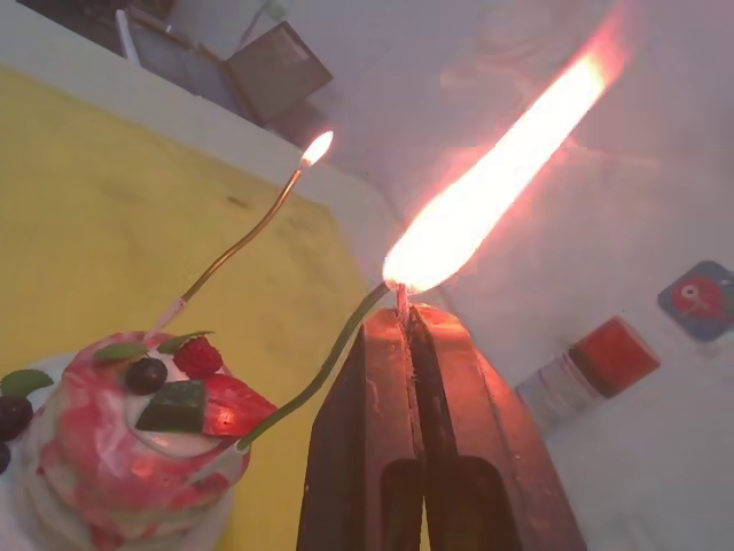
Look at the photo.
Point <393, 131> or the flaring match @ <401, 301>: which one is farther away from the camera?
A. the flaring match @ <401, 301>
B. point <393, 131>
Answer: B.
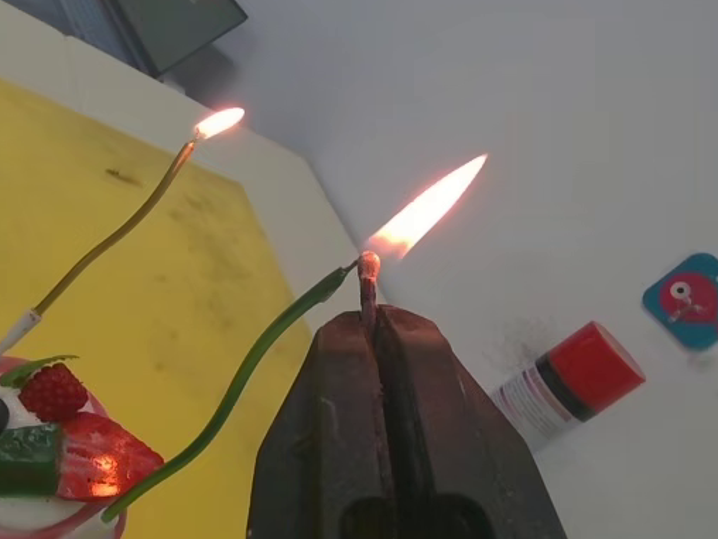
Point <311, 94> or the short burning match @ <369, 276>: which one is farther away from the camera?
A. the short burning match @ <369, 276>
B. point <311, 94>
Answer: B.
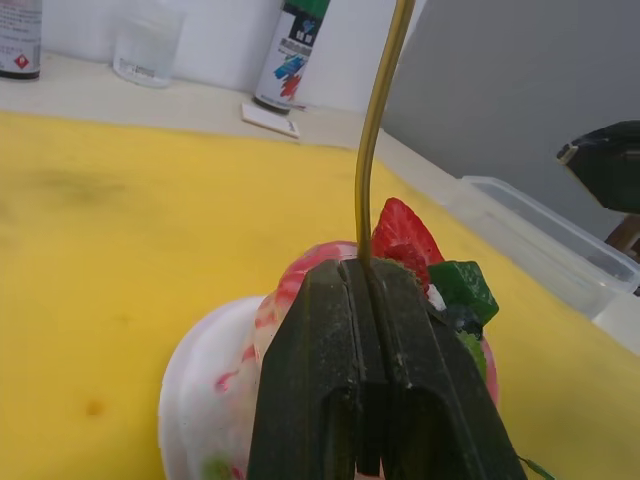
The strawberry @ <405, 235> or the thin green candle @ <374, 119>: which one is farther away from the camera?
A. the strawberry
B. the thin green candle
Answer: A.
